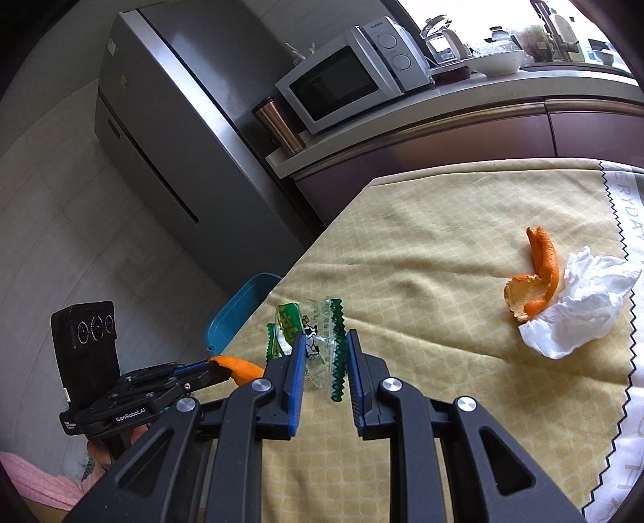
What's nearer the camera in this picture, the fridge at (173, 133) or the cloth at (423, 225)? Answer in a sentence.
The cloth is nearer.
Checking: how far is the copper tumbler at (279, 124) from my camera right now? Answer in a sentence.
The depth is 62.6 cm.
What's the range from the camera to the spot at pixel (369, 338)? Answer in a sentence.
It's 19.0 cm away.
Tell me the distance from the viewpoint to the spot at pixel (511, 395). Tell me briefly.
Close to 9.8 cm.
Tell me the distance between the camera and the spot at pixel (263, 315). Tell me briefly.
About 30.1 cm from the camera.
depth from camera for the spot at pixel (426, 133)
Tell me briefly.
43.3 cm, roughly.
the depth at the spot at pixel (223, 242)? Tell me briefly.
103.3 cm.
